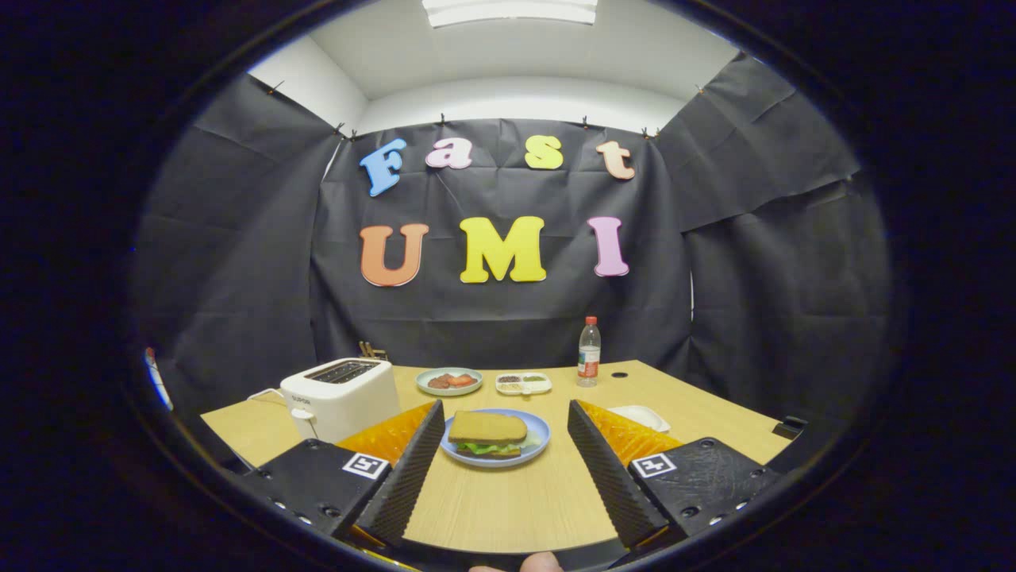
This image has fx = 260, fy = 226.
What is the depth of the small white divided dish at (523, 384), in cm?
74.4
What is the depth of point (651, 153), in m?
1.041
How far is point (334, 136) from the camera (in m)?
0.830
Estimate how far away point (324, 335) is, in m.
0.892
